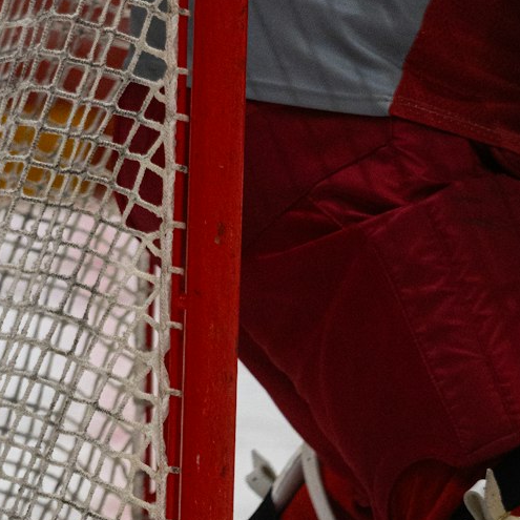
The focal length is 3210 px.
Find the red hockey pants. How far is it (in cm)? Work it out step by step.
Pixel: (420, 311)
Edge pixels: (282, 106), (505, 450)
Size in pixels = √((505 - 282)² + (450 - 106)²) = 410 px
Real size ≈ 38.7 cm
Distance = focal length · real size / size in pixels = 3210 · 38.7 / 410 = 303.0 cm
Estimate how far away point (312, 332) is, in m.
3.094
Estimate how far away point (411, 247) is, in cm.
299.1
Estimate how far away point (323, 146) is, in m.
3.031
